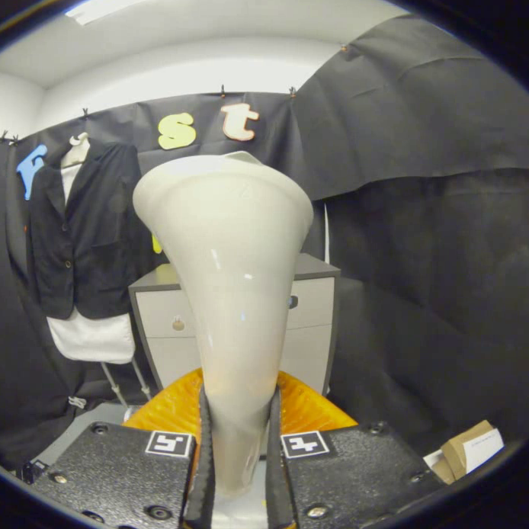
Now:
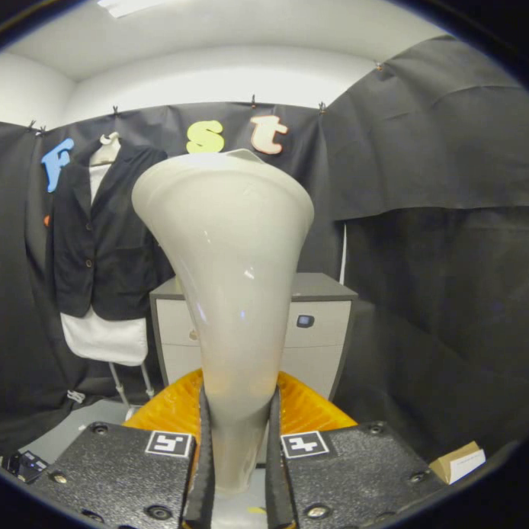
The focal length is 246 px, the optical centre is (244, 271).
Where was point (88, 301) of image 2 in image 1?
[71, 302]
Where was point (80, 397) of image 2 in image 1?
[81, 402]
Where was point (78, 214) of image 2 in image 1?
[53, 216]
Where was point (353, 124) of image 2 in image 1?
[323, 104]
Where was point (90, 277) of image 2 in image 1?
[70, 278]
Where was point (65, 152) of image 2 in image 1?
[39, 158]
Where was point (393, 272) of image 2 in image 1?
[377, 248]
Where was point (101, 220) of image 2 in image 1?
[76, 220]
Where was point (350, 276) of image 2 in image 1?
[334, 254]
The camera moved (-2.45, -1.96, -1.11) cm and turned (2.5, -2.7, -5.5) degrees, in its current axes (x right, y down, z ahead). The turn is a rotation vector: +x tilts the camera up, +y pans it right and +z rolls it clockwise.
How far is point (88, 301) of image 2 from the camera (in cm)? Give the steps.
In image 1: (71, 302)
Lens distortion: too large to triangulate
Estimated depth ≈ 60.4 cm
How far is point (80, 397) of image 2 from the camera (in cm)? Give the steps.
In image 1: (81, 402)
Lens distortion: too large to triangulate
Estimated depth ≈ 110.9 cm
